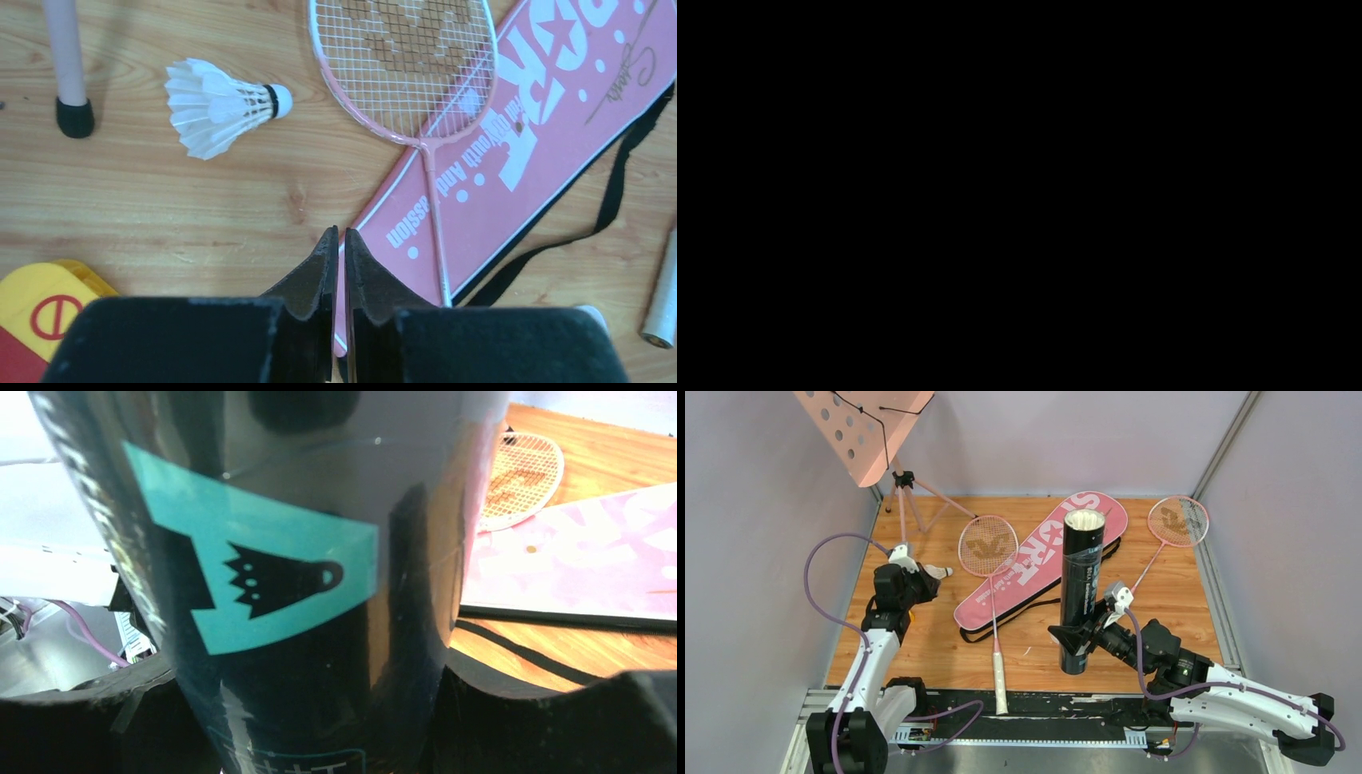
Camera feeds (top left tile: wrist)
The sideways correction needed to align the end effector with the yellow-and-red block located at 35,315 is 163 mm left.
